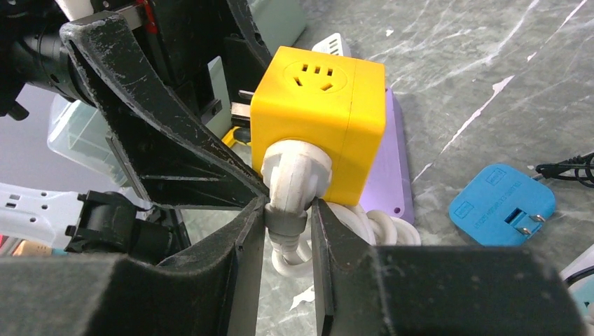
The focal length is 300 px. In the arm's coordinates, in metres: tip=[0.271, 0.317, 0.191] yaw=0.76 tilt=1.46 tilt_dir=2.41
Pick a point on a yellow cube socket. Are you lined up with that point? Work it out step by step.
Yellow cube socket: pixel (318, 101)
Spot straight below the gripper: (411, 274)
Gap right in the image ≈ 0.032 m (measured in the arm's xy plane; from this camera angle, the point appears left of the landing spot)
Gap up in the image ≈ 0.031 m
Image right, in the arm's axes = (cos(yaw), sin(yaw)) = (cos(0.76), sin(0.76)) = (0.725, 0.689)
Image up, in the arm's axes = (-sin(yaw), cos(yaw)) = (-0.689, 0.725)
Move = gap right × image right + gap up × image up = 0.032 × (0.725, 0.689) + 0.031 × (-0.689, 0.725) = (0.002, 0.045) m
Goal = tip + move = (0.271, 0.317) + (0.002, 0.045) = (0.273, 0.362) m
Distance to move = √(0.002² + 0.045²) = 0.045 m
Lined up (within 0.02 m)? 0.045 ≥ 0.02, so no
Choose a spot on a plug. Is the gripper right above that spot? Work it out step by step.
Plug: pixel (501, 208)
Spot straight below the gripper: (411, 274)
Gap right in the image ≈ 0.085 m
Gap up in the image ≈ 0.037 m
Image right, in the arm's axes = (cos(yaw), sin(yaw)) = (cos(0.76), sin(0.76)) = (0.725, 0.689)
Image up, in the arm's axes = (-sin(yaw), cos(yaw)) = (-0.689, 0.725)
Move = gap right × image right + gap up × image up = 0.085 × (0.725, 0.689) + 0.037 × (-0.689, 0.725) = (0.036, 0.085) m
Goal = tip + move = (0.271, 0.317) + (0.036, 0.085) = (0.307, 0.402) m
Distance to move = √(0.036² + 0.085²) = 0.092 m
Lined up (within 0.02 m)? 0.092 ≥ 0.02, so no
